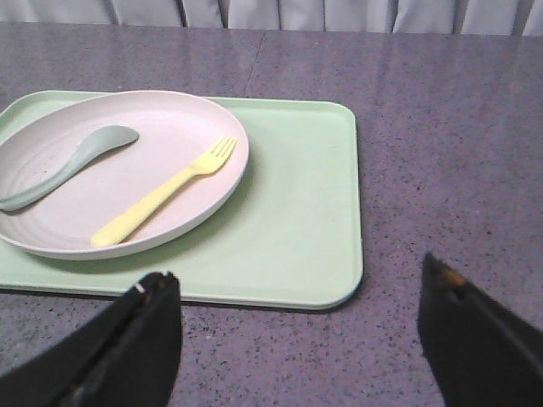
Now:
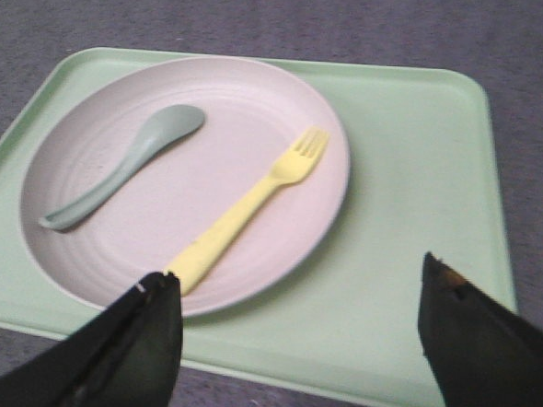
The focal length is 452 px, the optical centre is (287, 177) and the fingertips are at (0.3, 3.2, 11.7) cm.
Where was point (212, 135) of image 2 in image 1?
[143, 146]
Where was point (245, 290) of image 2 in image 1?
[158, 241]
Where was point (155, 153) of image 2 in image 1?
[93, 159]
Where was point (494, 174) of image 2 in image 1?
[358, 166]
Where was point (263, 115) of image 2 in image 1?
[186, 132]
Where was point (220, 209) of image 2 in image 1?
[146, 194]
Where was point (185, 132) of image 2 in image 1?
[120, 144]
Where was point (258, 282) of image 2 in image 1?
[169, 235]
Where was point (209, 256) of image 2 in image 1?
[134, 222]
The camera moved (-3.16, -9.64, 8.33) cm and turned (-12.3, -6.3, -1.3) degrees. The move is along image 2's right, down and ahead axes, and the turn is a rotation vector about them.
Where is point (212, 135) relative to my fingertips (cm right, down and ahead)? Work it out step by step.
Match in image 1: (143, 146)
Lens distortion: small
Without the rotation = (143, 146) rotated by (12.3, 6.3, 1.3) degrees = (194, 45)
Shift in y = 45 - 135 = -90 px
Pixels from centre = 45 - 177 = -132 px
Depth = (focal length × move down - pixels from centre × move ahead) / shift = (452 × (-9.64) - (-132) × 8.33) / (-90) = (-4357.28 - (-1099.56)) / (-90) = -3257.72 / (-90) = 36.2 cm
Right of the camera = (x - centre x) × depth / focal length = (212 - 287) × 36.2 / 452 = -6.0 cm
Down from the camera = (y - centre y) × depth / focal length = (135 - 177) × 36.2 / 452 = -3.4 cm
Offset = (right, down, depth) - fingertips = (-6.0, -3.4, 36.2) - (0.3, 3.2, 11.7) = (-6.3, -6.6, 24.5) cm
Between the fingers? no
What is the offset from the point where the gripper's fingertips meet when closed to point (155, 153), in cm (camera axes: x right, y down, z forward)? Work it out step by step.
Match in image 1: (93, 159)
Lens distortion: small
Without the rotation = (93, 159) rotated by (12.3, 6.3, 1.3) degrees = (146, 58)
Shift in y = 58 - 153 = -95 px
Pixels from centre = 58 - 177 = -119 px
Depth = (focal length × move down - pixels from centre × move ahead) / shift = (452 × (-9.64) - (-119) × 8.33) / (-95) = (-4357.28 - (-991.27)) / (-95) = -3366.01 / (-95) = 35.4 cm
Right of the camera = (x - centre x) × depth / focal length = (155 - 287) × 35.4 / 452 = -10.3 cm
Down from the camera = (y - centre y) × depth / focal length = (153 - 177) × 35.4 / 452 = -1.9 cm
Offset = (right, down, depth) - fingertips = (-10.3, -1.9, 35.4) - (0.3, 3.2, 11.7) = (-10.6, -5.1, 23.7) cm
Between the fingers? no
